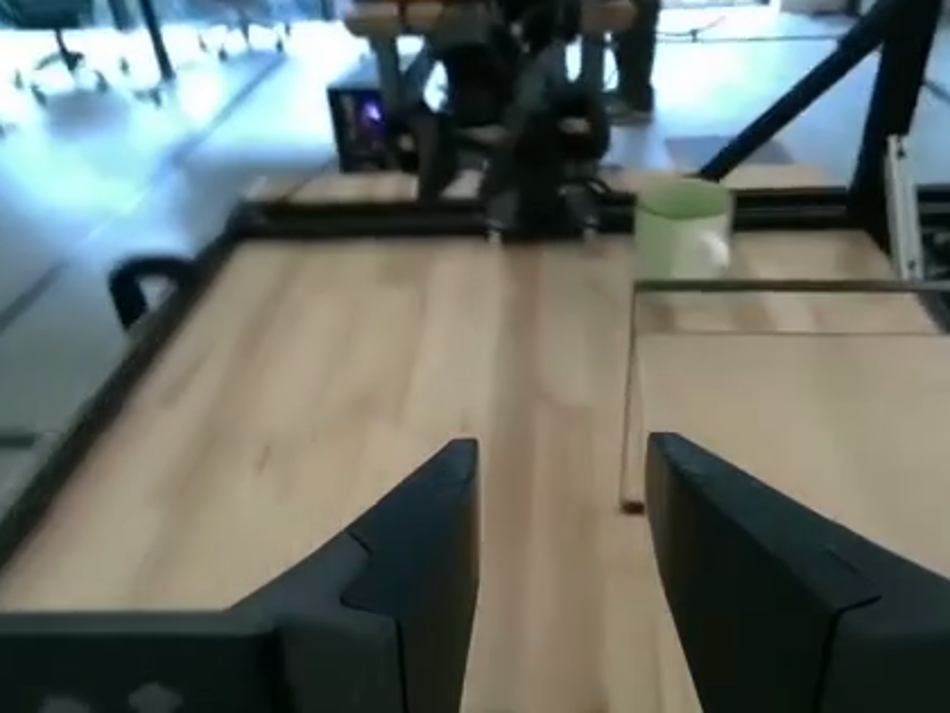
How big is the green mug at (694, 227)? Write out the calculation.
Real size ≈ 8.4 cm
Opposite edges: (634, 227), (729, 227)
Size in pixels = 729 - 634 = 95 px
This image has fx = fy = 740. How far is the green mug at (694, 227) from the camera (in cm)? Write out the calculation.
Distance = focal length * real size / size in pixels = 740 * 8.4 / 95 = 65.4 cm
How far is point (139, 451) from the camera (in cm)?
58.4
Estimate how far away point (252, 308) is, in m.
0.750
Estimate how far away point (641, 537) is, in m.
0.490
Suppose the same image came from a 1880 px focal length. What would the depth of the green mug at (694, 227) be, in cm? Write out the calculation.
Distance = focal length * real size / size in pixels = 1880 * 8.4 / 95 = 166.2 cm
